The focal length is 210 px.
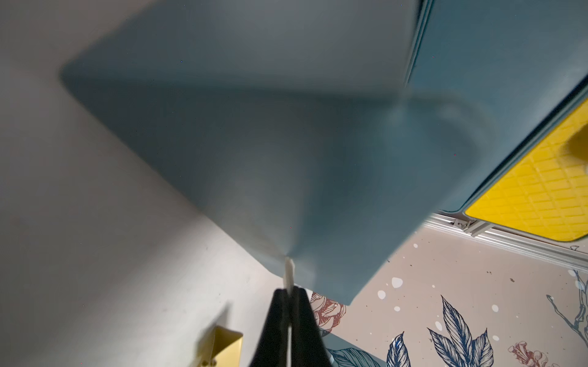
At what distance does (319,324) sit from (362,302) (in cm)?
14.8

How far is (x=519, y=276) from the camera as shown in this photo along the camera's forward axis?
1.981ft

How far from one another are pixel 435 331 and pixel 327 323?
30.1 centimetres

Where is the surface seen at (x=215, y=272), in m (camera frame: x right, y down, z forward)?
(-0.045, 0.052, 0.124)

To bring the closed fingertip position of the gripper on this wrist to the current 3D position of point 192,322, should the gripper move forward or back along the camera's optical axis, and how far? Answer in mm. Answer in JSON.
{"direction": "forward", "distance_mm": 19}

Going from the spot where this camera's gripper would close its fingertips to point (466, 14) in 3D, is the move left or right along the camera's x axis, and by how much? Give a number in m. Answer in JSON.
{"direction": "right", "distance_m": 0.077}

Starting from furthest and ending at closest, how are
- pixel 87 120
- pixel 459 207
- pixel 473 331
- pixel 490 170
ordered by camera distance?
1. pixel 473 331
2. pixel 459 207
3. pixel 490 170
4. pixel 87 120

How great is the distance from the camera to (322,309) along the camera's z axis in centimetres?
65.8

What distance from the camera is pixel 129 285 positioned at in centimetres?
7.5

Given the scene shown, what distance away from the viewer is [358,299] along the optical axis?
653 millimetres

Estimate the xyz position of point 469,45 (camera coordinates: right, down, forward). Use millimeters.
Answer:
(84, -59, 96)

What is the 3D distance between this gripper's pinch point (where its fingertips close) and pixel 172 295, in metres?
0.06

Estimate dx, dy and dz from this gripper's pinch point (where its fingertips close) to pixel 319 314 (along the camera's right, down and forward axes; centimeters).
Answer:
(9.4, 35.2, 55.8)

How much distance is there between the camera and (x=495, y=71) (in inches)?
3.92

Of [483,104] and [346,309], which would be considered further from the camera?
[346,309]

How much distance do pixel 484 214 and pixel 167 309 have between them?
0.773ft

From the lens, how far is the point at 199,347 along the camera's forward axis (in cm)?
12.7

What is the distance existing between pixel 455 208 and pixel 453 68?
0.12 meters

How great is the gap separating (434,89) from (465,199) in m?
0.10

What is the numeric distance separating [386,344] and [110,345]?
72.6 cm

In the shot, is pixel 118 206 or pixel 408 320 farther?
pixel 408 320

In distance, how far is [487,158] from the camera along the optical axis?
0.14m

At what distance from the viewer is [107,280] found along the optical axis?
0.224 feet

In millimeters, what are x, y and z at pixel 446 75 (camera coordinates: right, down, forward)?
(83, -52, 109)

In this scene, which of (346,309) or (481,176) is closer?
(481,176)

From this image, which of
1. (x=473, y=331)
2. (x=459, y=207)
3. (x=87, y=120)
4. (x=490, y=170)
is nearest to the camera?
(x=87, y=120)

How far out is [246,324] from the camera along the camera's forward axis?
189 mm
